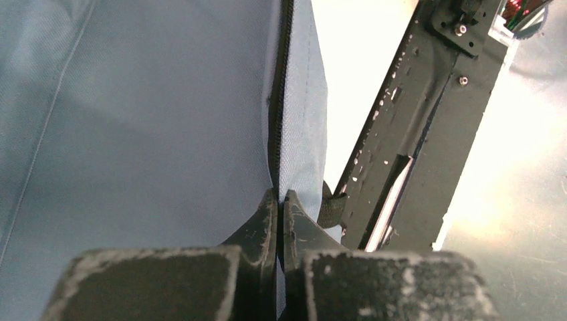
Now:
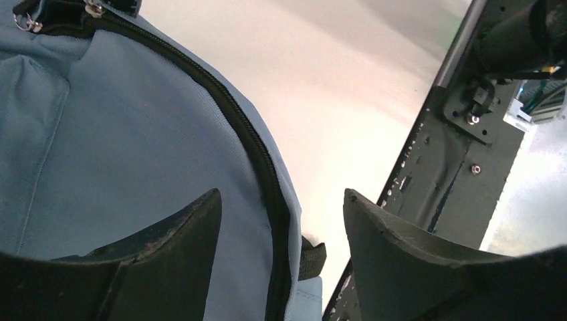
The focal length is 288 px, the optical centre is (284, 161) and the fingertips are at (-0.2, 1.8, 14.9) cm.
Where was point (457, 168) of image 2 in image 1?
[446, 80]
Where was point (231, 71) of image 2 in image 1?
out of view
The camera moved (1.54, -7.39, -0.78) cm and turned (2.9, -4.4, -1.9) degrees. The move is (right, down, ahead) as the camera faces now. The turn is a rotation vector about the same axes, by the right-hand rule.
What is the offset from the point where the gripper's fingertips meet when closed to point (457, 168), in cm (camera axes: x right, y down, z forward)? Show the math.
In image 1: (446, 80)
Lens distortion: small
Corrected for the turn = (446, 80) rotated by (-2.9, 4.4, 1.9) degrees = (477, 98)
Shift in y = 98 - 168 = -70 px
Pixels from centre = 98 - 161 = -63 px
Depth = (focal length * move down - pixels from centre * move ahead) / shift = (288 * (-7.39) - (-63) * (-0.78)) / (-70) = (-2128.32 - 49.14) / (-70) = -2177.46 / (-70) = 31.1 cm
Right of the camera = (x - centre x) * depth / focal length = (457 - 284) * 31.1 / 288 = 18.7 cm
Down from the camera = (y - centre y) * depth / focal length = (168 - 161) * 31.1 / 288 = 0.8 cm
Offset = (right, down, depth) - fingertips = (18.7, 0.8, 31.1) - (-0.2, 1.8, 14.9) = (18.9, -1.0, 16.2) cm
Would closing now pinch that exact spot? no
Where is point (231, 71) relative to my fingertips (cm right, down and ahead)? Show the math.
In image 1: out of view, so can't triangulate
Estimated depth ≈ 27.9 cm
Right of the camera = (x - centre x) * depth / focal length = (231 - 284) * 27.9 / 288 = -5.1 cm
Down from the camera = (y - centre y) * depth / focal length = (71 - 161) * 27.9 / 288 = -8.7 cm
Offset = (right, down, depth) - fingertips = (-5.1, -8.7, 27.9) - (-0.2, 1.8, 14.9) = (-4.9, -10.5, 13.0) cm
Would closing now pinch that exact spot? no
